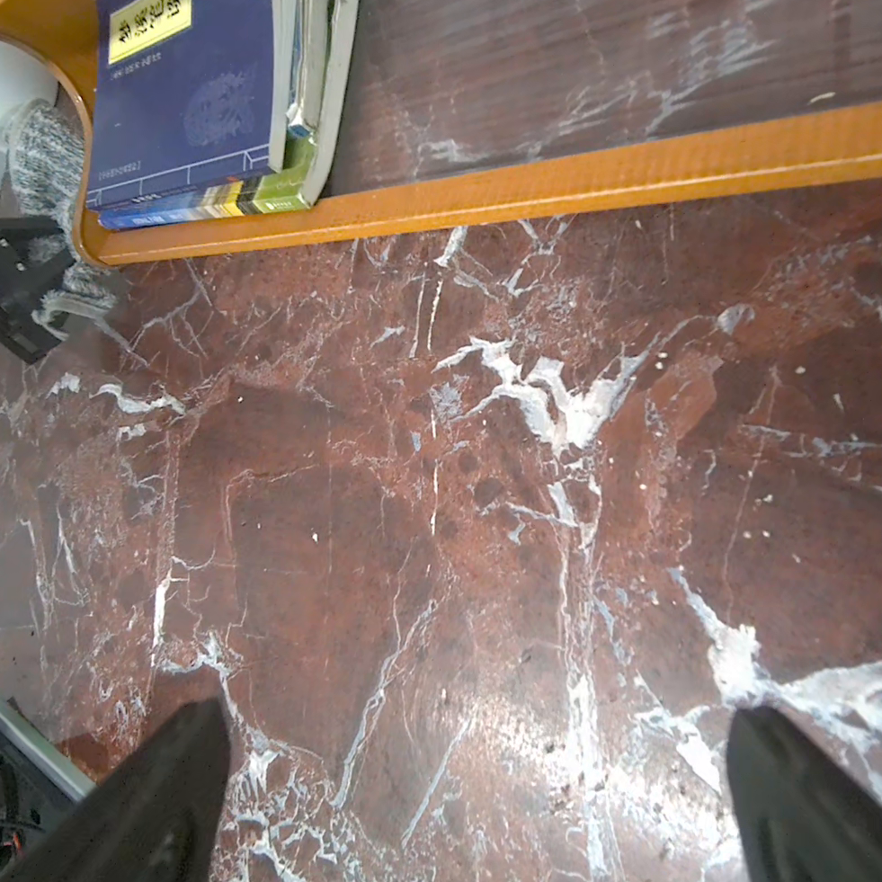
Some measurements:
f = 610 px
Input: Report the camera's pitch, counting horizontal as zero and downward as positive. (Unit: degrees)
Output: 54
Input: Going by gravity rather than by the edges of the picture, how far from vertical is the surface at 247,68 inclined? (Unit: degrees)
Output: 82
